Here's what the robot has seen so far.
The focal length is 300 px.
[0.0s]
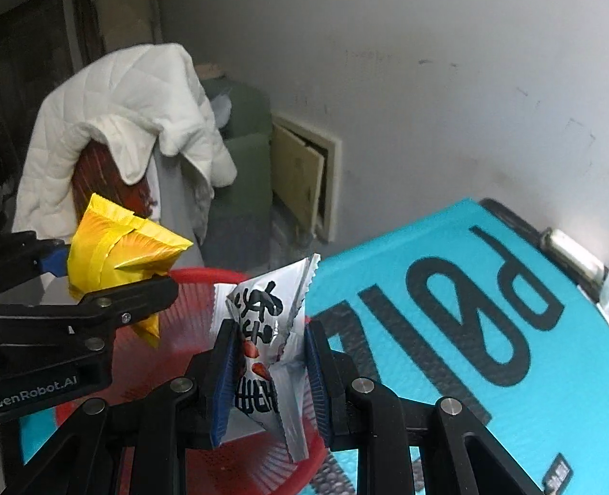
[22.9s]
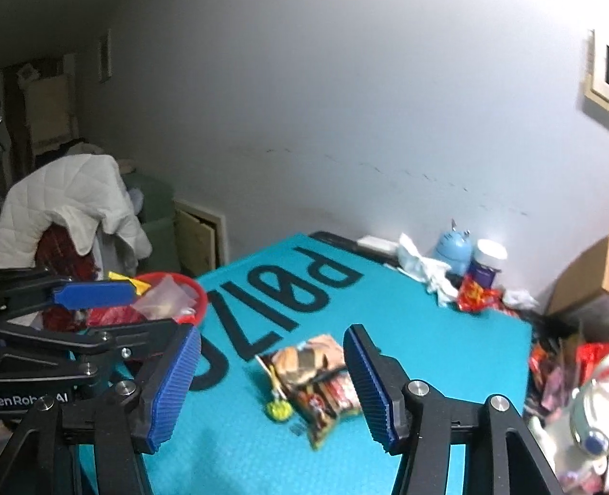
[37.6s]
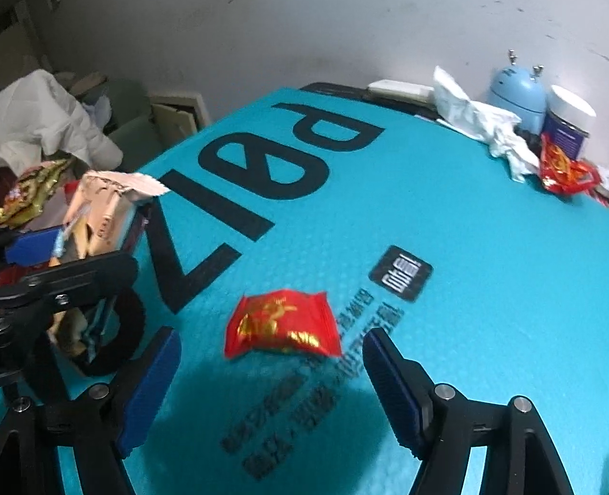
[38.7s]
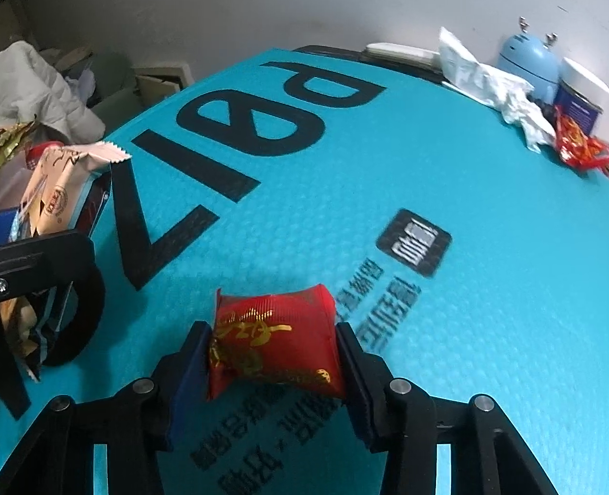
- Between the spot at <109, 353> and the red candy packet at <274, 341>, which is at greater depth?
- The spot at <109, 353>, I'd say.
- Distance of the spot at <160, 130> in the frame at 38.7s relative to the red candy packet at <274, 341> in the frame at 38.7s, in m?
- Somewhere around 0.263 meters.
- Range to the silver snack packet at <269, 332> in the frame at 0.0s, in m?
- I'd estimate 0.104 meters.
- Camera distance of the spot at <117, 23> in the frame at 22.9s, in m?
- Looks like 1.180 meters.
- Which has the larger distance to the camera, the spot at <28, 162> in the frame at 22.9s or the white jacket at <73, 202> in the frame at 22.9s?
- The spot at <28, 162> in the frame at 22.9s, by depth.
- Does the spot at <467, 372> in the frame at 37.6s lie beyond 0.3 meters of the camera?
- No
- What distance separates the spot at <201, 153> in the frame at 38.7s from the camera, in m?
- Somewhere near 0.227 meters.
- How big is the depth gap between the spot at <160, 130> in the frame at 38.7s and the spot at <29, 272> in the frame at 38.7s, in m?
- Around 0.199 meters, I think.
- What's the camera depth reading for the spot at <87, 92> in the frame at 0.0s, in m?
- The spot at <87, 92> in the frame at 0.0s sits about 0.437 meters away.
